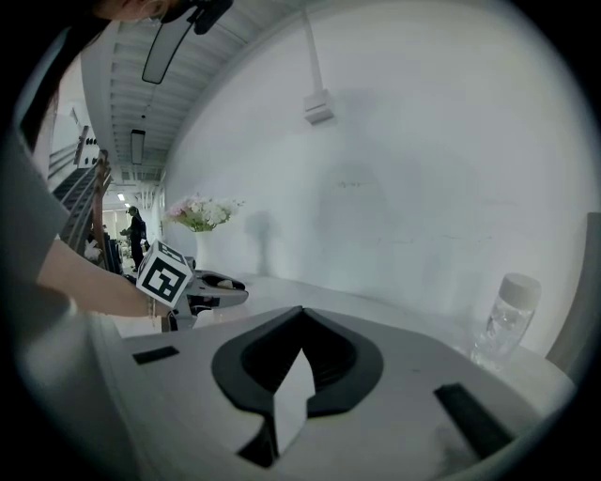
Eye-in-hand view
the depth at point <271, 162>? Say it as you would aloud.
twenty inches
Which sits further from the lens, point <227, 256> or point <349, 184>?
point <227, 256>
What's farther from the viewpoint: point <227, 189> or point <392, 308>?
point <227, 189>
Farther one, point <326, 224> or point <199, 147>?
point <199, 147>
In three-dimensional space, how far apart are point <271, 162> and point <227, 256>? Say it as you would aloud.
twenty-two inches
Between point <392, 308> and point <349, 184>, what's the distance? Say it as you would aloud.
fourteen inches
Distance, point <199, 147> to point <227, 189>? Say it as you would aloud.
twenty-eight inches
